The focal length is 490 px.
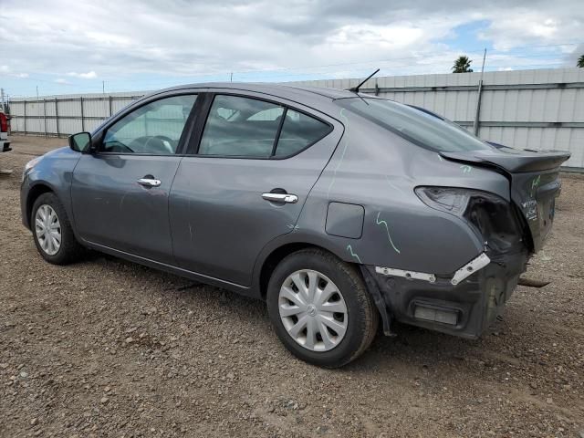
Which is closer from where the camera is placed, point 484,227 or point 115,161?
point 484,227

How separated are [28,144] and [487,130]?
803 inches

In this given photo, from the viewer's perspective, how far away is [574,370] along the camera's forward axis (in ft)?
9.56

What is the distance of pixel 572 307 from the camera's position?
3871 millimetres

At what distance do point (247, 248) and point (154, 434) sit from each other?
3.83 ft

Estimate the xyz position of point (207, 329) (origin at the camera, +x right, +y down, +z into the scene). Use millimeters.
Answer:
(-585, 768, 3361)

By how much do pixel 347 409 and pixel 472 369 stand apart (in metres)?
0.91

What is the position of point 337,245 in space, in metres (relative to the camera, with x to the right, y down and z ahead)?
(0.24, 0.14, 2.60)

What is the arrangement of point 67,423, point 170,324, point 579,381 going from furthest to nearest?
point 170,324, point 579,381, point 67,423

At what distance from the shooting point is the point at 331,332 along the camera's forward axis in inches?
109

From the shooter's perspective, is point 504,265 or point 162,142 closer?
point 504,265

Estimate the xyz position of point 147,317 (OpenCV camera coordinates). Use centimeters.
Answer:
(-105, 71, 352)

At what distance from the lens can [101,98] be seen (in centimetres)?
2525

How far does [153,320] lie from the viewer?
11.4ft

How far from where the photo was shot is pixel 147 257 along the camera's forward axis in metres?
3.66

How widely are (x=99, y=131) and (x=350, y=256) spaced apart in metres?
2.58

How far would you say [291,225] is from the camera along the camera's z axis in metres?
2.77

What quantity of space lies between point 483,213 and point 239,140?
63.2 inches

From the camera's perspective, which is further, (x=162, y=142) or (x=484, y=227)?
(x=162, y=142)

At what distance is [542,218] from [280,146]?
1.58 meters

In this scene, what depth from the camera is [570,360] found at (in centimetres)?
303

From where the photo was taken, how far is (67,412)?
7.92 ft

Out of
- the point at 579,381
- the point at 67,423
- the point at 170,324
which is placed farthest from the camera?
the point at 170,324
